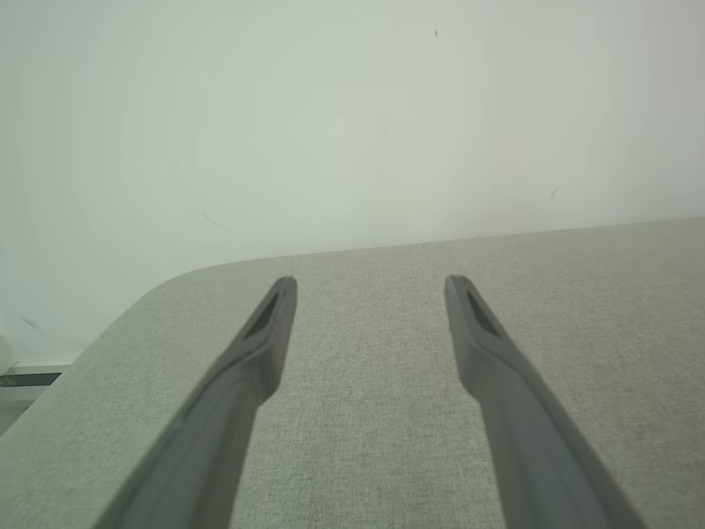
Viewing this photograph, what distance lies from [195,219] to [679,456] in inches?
27.03

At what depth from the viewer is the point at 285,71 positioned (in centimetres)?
55.5

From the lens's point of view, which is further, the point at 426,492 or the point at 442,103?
the point at 442,103

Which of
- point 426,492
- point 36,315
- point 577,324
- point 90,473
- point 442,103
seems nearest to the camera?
point 426,492

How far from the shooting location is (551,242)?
41.5cm

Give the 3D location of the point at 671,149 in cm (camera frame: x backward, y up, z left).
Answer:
(-55.4, 18.2, -50.2)

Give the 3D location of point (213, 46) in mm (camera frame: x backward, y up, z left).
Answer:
(-550, 318, 202)

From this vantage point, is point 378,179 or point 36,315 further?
point 36,315

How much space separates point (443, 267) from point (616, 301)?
0.158 metres

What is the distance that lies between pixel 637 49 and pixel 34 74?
910 millimetres

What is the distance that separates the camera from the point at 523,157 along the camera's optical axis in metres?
0.579

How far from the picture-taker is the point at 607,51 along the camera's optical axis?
1.669 ft

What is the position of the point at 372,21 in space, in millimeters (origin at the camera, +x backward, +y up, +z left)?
(-521, 339, -28)

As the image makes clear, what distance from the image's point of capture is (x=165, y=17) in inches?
21.23

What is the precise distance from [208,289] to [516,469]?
1.417 feet

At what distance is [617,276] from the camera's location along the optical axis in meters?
0.328

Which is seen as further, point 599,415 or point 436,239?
point 436,239

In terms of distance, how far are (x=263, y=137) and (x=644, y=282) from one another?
53.6 cm

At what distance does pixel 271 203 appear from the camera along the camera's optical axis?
2.103ft

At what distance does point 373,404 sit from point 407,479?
0.055m

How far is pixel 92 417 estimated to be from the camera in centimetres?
28.8

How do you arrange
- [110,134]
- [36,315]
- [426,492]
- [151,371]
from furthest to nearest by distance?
1. [36,315]
2. [110,134]
3. [151,371]
4. [426,492]

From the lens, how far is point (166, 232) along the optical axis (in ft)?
2.228
